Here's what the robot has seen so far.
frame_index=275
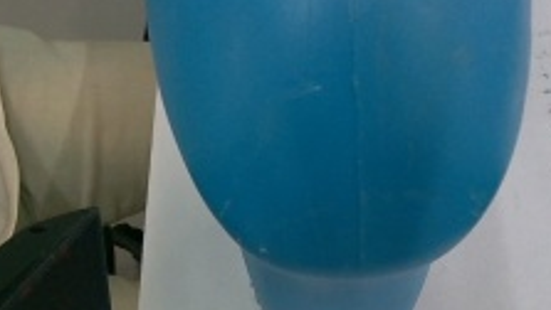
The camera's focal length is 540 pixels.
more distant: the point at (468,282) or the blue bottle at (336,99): The point at (468,282)
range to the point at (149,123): 16.4 inches
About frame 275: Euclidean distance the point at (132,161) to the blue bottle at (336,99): 14.7 inches
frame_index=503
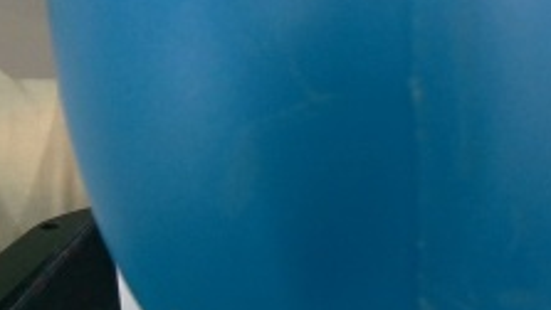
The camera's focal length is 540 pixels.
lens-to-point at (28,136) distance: 14.5 inches
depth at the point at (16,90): 15.3 inches
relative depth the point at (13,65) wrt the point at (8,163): 27.9 inches
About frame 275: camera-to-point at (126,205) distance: 17.1 inches
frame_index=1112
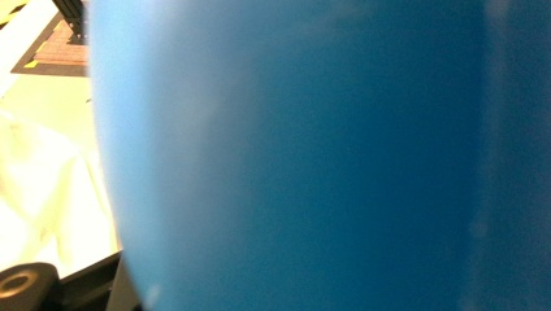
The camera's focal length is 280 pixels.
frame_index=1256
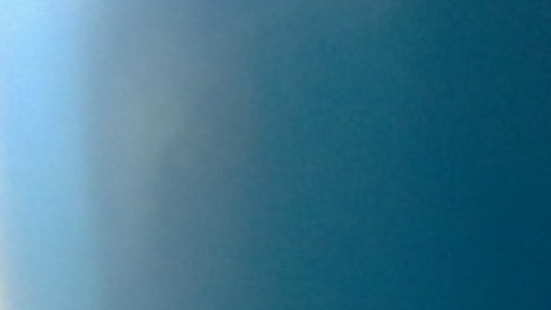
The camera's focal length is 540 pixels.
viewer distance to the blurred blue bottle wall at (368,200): 1.7 inches
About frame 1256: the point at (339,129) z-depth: 1.7 inches
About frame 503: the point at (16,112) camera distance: 14.7 inches
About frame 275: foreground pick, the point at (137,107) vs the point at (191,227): The point at (191,227)
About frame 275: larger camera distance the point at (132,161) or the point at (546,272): The point at (132,161)
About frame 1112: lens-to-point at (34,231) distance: 11.8 inches
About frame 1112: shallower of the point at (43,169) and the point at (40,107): The point at (43,169)
